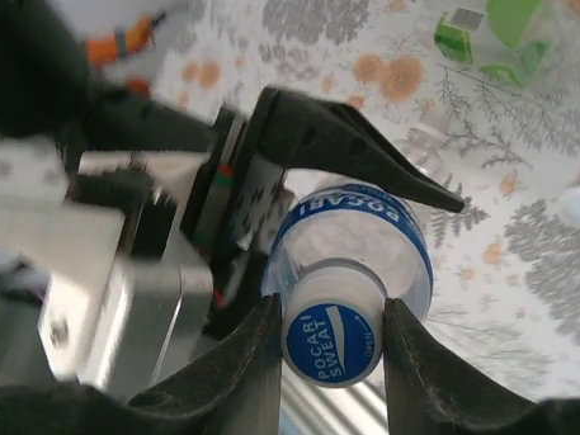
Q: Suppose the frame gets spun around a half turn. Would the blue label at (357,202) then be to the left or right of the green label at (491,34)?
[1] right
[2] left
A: 1
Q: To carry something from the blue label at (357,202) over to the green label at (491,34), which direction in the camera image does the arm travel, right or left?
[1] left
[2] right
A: 2
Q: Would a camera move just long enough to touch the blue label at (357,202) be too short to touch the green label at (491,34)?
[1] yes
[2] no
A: 1
